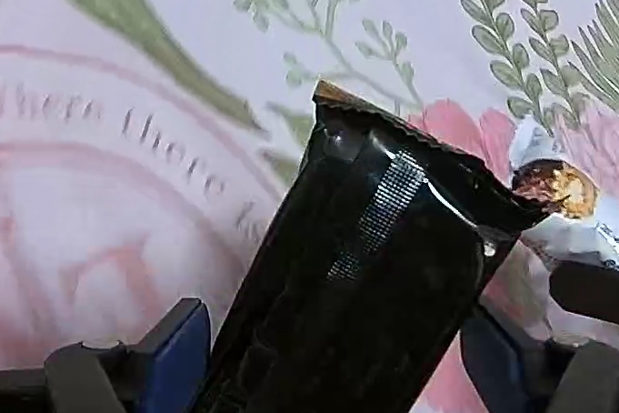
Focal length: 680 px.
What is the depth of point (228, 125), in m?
0.305
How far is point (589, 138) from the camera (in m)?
0.359
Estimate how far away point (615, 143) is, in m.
0.364
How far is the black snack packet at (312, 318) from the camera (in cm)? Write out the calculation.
Physical span ≈ 4.5 cm
Edge pixels: (241, 285), (432, 374)
Apparent span = √((432 - 241)² + (374 - 285)²) = 211 px
Distance = focal length × physical span / apparent span = 680 × 4.5 / 211 = 14.5 cm
